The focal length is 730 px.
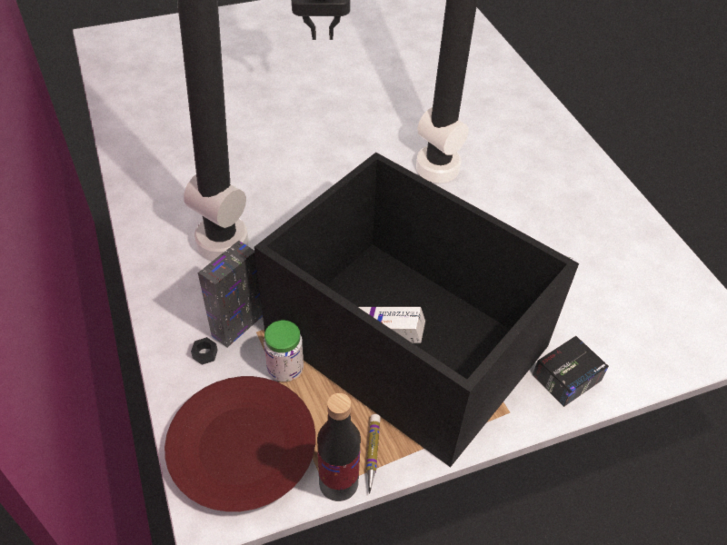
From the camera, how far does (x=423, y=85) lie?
5.889 ft

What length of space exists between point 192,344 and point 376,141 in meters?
0.65

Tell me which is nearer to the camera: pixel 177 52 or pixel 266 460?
pixel 266 460

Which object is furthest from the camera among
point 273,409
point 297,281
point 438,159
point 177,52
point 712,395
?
point 712,395

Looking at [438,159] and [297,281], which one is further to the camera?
[438,159]

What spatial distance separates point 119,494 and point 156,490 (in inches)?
16.44

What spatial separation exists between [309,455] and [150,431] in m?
0.95

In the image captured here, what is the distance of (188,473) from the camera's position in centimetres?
110.3

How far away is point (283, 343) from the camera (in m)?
1.16

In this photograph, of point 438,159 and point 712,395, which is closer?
point 438,159

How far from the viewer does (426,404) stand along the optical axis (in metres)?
1.07

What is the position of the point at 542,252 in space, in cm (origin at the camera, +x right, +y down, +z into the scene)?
(27.8, -3.2, 114.3)

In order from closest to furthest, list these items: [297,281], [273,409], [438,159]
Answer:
[297,281] → [273,409] → [438,159]

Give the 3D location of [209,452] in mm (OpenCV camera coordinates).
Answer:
(-239, 279, 1136)

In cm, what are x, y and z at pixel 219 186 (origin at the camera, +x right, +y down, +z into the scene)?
(-25.3, -15.1, 129.0)

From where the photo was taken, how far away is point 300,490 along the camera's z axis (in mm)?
1105

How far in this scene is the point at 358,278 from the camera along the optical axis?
137.8cm

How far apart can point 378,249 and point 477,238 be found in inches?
10.27

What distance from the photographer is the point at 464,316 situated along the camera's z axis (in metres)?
1.32

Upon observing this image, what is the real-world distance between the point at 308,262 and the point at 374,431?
0.31 meters

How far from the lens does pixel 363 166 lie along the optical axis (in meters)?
1.26

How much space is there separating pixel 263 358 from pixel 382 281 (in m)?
0.27

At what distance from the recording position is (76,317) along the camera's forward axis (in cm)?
146.1
